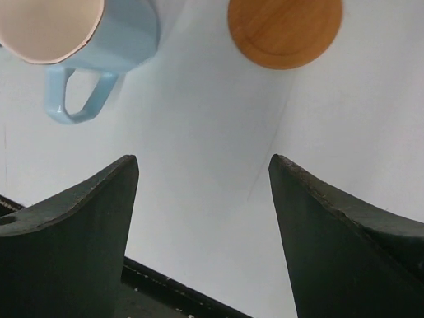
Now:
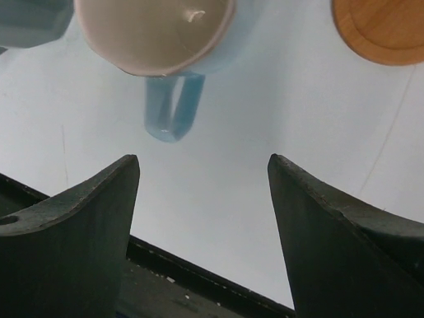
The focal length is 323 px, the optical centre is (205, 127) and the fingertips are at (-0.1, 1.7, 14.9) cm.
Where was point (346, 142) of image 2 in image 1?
[241, 137]
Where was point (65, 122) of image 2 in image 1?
[8, 121]
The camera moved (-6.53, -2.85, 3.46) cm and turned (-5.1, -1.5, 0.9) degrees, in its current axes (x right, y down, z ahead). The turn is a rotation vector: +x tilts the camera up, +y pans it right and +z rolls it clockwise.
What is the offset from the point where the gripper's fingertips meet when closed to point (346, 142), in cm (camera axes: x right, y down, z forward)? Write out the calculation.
Same point in image 1: (241, 137)
Lens distortion: small
Without the rotation = (241, 137) rotated by (5.1, 1.5, -0.9) degrees = (250, 108)
Disparity in x = 250 - 346 = -96 px
Pixels from centre = 250 - 205 = 45 px
Depth = (focal length * move right - pixels from centre * move ahead) / disparity = (323 * (-6.53) - 45 * 3.46) / (-96) = (-2109.19 - 155.7) / (-96) = -2264.89 / (-96) = 23.6 cm
Right of the camera = (x - centre x) * depth / focal length = (346 - 205) * 23.6 / 323 = 10.3 cm
Down from the camera = (y - centre y) * depth / focal length = (142 - 127) * 23.6 / 323 = 1.1 cm
Offset = (right, down, depth) - fingertips = (10.3, 1.1, 23.6) - (-0.1, 1.7, 14.9) = (10.4, -0.6, 8.7) cm
Is that point where the fingertips would close? no
